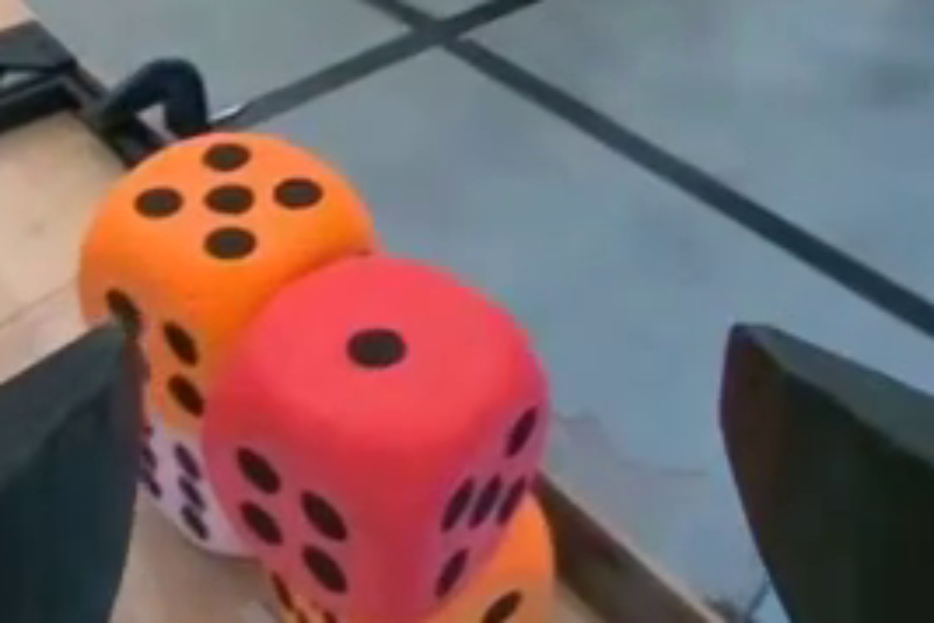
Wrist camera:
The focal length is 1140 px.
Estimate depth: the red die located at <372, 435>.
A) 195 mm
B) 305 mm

B)

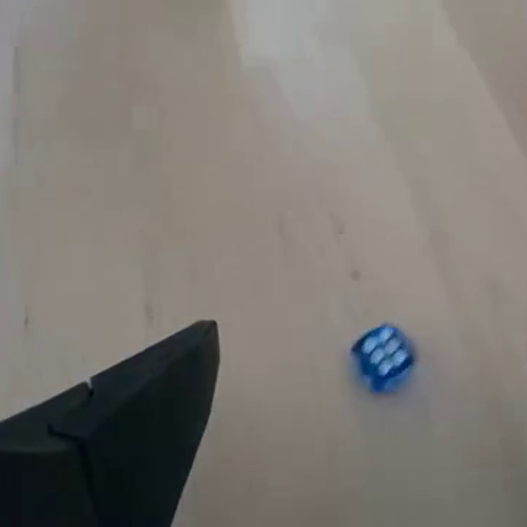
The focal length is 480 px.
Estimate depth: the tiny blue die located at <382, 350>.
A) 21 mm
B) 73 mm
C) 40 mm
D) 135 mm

D)

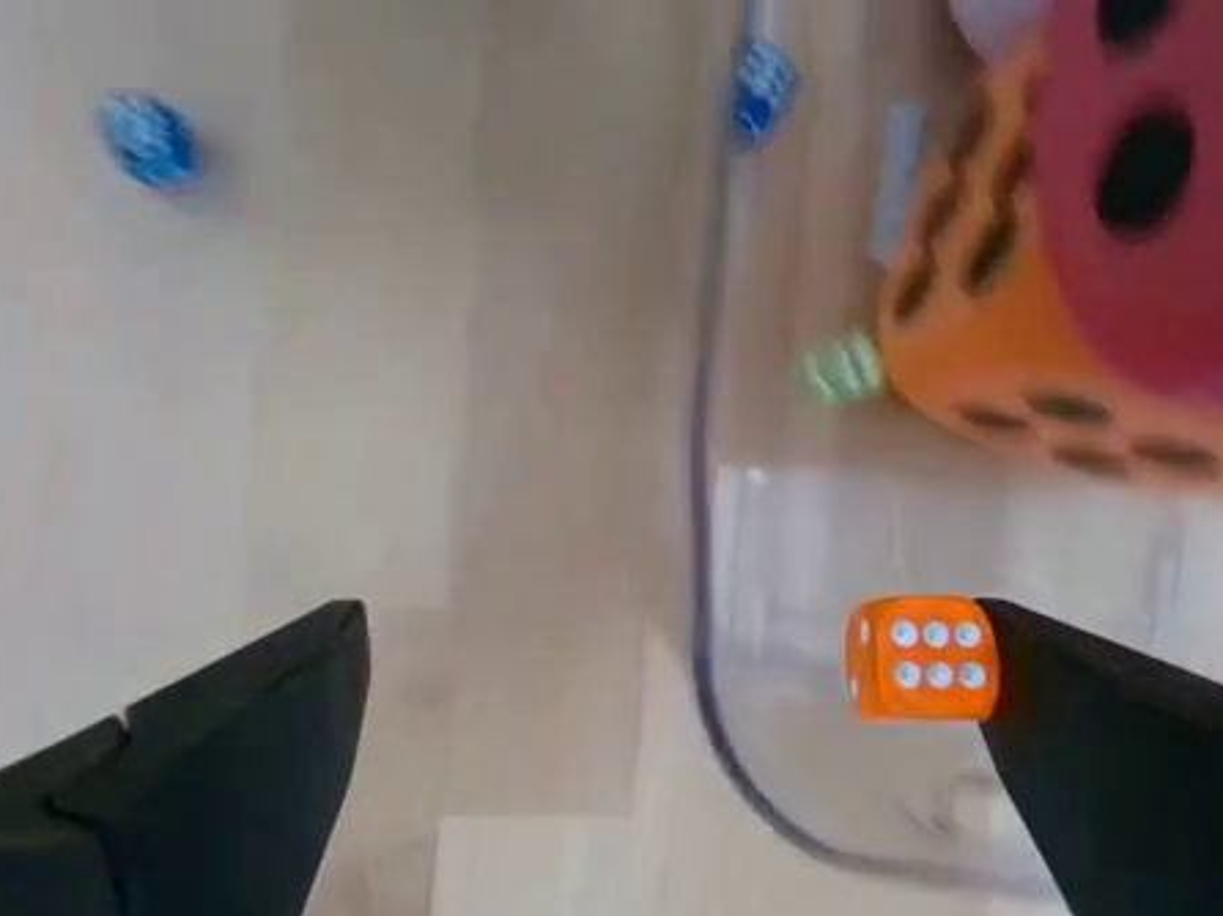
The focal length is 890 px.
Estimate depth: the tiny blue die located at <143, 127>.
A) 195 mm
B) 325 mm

A)

